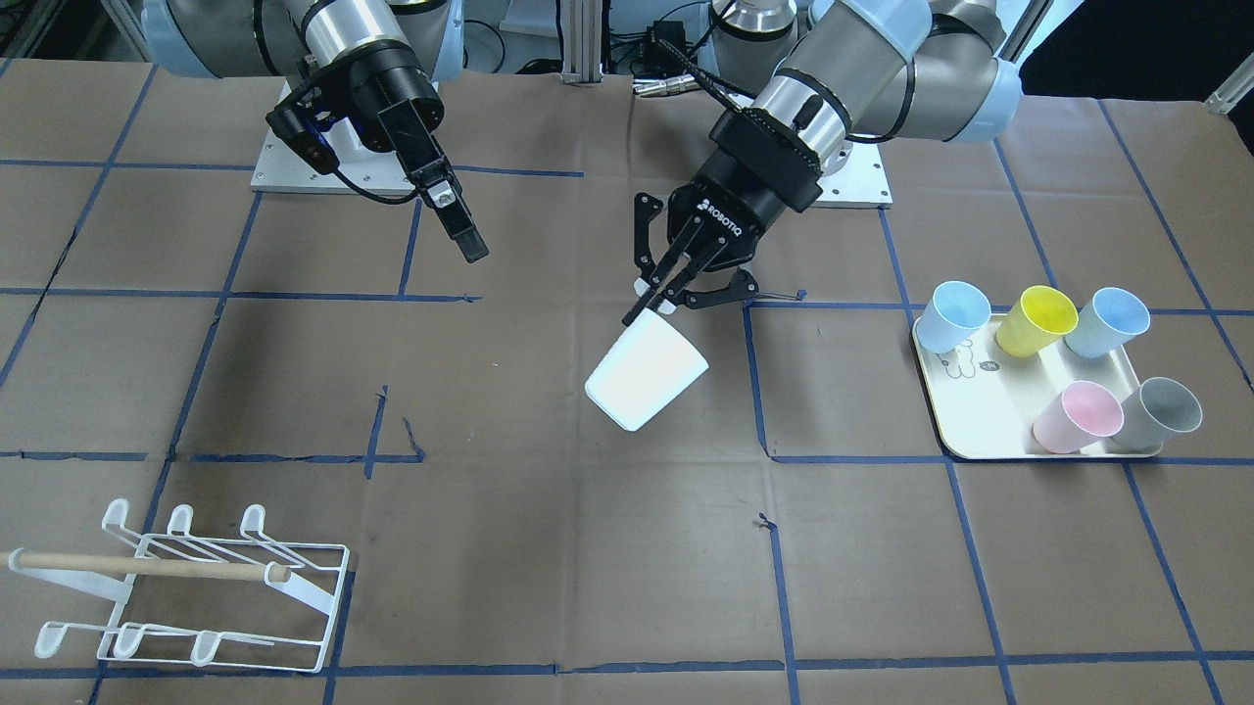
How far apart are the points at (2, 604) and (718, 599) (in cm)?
78.1
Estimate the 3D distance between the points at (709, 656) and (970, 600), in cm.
31.4
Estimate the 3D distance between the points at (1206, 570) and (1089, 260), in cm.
46.4
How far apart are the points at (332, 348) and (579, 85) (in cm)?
61.2
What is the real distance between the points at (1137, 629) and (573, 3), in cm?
112.6
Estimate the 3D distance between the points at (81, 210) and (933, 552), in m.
1.272
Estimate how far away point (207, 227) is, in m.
1.001
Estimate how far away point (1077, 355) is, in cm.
95.5
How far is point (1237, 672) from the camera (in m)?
0.768
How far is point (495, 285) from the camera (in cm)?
98.1
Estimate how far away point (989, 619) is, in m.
0.780
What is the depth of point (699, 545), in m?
0.807
